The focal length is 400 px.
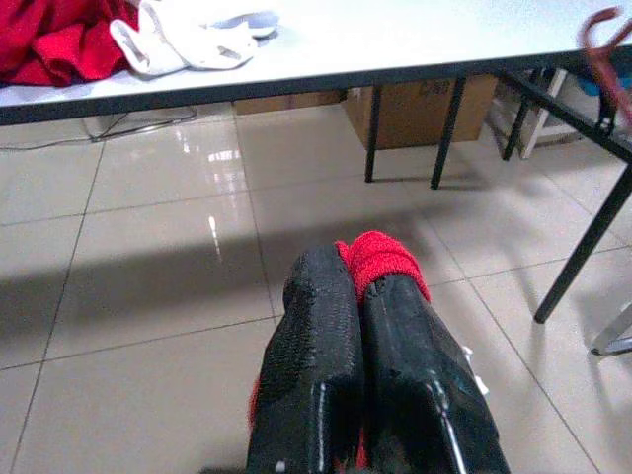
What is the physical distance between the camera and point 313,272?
0.257 feet

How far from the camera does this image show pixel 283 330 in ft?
0.224

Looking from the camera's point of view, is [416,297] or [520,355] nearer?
[416,297]

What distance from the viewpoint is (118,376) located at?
3.023 feet

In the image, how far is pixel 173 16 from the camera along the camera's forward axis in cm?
41.0

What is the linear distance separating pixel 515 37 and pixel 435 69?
0.150 meters

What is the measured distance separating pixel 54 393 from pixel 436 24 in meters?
1.039

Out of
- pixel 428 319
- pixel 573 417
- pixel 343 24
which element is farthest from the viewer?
pixel 573 417

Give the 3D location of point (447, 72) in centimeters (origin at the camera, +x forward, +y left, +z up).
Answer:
(43.7, -14.2, 18.3)

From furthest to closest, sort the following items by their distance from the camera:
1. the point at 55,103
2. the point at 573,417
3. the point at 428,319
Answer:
the point at 573,417, the point at 55,103, the point at 428,319

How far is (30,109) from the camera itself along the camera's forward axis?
1.146ft

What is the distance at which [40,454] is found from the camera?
0.812 m

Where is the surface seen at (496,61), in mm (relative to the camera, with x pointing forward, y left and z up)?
(443, -198, 198)

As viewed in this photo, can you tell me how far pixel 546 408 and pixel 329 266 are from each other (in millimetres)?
1012

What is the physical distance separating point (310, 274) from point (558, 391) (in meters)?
1.047

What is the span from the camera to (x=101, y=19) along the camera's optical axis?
424mm

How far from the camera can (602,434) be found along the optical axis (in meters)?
0.845

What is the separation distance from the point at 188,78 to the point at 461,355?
0.400 meters

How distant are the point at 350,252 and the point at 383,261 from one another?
0.011 meters

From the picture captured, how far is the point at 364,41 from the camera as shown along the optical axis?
1.558 ft

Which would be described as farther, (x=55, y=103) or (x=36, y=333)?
(x=36, y=333)

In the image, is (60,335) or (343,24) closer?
(343,24)

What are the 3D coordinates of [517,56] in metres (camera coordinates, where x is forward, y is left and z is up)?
(0.446, -0.224, 0.205)
